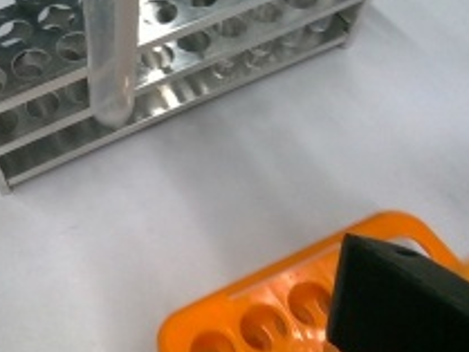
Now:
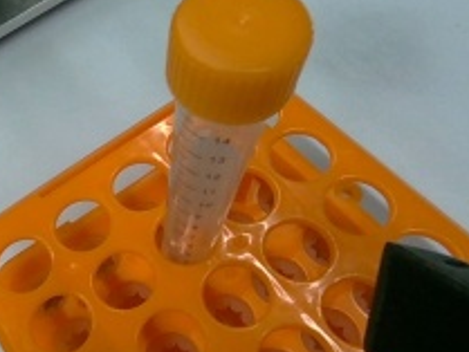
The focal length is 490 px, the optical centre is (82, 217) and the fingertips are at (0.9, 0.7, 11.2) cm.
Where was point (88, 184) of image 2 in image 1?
[269, 293]
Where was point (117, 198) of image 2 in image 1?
[293, 311]
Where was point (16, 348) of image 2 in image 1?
out of view
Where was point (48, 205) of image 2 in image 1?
[234, 303]
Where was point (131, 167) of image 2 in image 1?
[305, 285]
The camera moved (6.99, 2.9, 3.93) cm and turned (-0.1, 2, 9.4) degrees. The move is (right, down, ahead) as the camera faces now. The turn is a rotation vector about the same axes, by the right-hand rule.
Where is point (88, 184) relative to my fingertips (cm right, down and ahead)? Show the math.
Match in image 1: (269, 293)
Lens distortion: small
With the camera's turn undone = (269, 293) rotated by (0.1, -2, -9.4) degrees = (259, 261)
Disparity in x = 259 - 88 = 171 px
Pixels from centre = 259 - 82 = 177 px
Depth = (focal length * move right - pixels from centre * move ahead) / disparity = (490 * 6.99 - 177 * 3.93) / 171 = (3425.1 - 695.61) / 171 = 2729.49 / 171 = 16.0 cm
Right of the camera = (x - centre x) * depth / focal length = (88 - 82) * 16.0 / 490 = 0.2 cm
Down from the camera = (y - centre y) * depth / focal length = (184 - 217) * 16.0 / 490 = -1.1 cm
From the fingertips = (right, down, depth) - fingertips = (0.2, -1.1, 16.0) - (0.9, 0.7, 11.2) = (-0.7, -1.8, 4.8) cm
Between the fingers? no
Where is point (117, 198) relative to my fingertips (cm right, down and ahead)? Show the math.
Match in image 1: (293, 311)
Lens distortion: small
With the camera's turn undone = (293, 311) rotated by (0.1, -2, -9.4) degrees = (285, 275)
Disparity in x = 285 - 117 = 168 px
Pixels from centre = 285 - 82 = 203 px
Depth = (focal length * move right - pixels from centre * move ahead) / disparity = (490 * 6.99 - 203 * 3.93) / 168 = (3425.1 - 797.79) / 168 = 2627.31 / 168 = 15.6 cm
Right of the camera = (x - centre x) * depth / focal length = (117 - 82) * 15.6 / 490 = 1.1 cm
Down from the camera = (y - centre y) * depth / focal length = (198 - 217) * 15.6 / 490 = -0.6 cm
From the fingertips = (right, down, depth) - fingertips = (1.1, -0.6, 15.6) - (0.9, 0.7, 11.2) = (0.2, -1.3, 4.4) cm
Between the fingers? no
